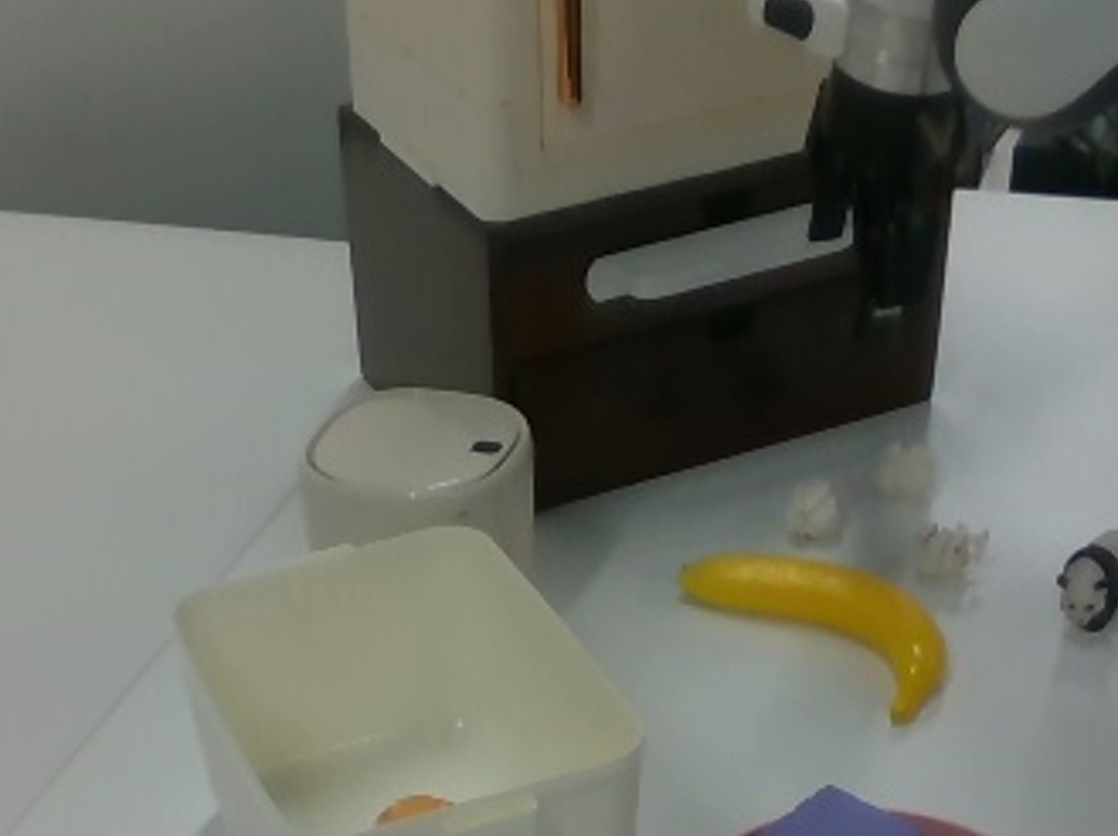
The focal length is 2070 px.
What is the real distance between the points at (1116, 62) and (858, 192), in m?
0.249
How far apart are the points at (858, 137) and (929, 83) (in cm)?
5.7
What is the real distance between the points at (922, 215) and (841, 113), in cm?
7.4
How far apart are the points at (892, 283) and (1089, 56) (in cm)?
24.1
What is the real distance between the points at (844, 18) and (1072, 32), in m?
0.183
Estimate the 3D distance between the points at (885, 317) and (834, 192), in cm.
10.1
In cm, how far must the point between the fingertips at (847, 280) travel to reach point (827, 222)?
4.4
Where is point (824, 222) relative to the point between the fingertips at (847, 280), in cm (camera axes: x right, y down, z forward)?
-1.2, -4.0, 1.5
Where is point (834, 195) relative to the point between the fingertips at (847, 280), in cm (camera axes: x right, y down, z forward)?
-0.9, -5.3, -0.1
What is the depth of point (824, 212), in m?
1.300
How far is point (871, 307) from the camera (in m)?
1.243
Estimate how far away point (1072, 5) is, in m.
0.957
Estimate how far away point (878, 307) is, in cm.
123.5
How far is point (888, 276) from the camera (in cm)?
119.9
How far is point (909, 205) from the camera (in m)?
1.183
